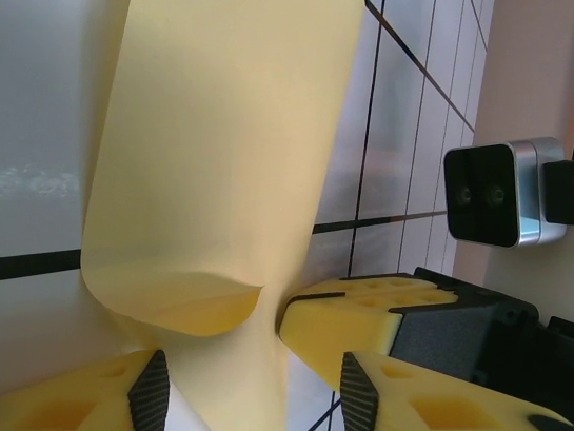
Query: What's the planar correction from the current tool axis to the yellow paper sheet at pixel (235, 61)?
Result: 0.5 cm to the left / 6.0 cm up.
Query: Forward gap along the approach axis between gripper tips and the yellow paper sheet at pixel (235, 61)?
Result: 5.1 cm.
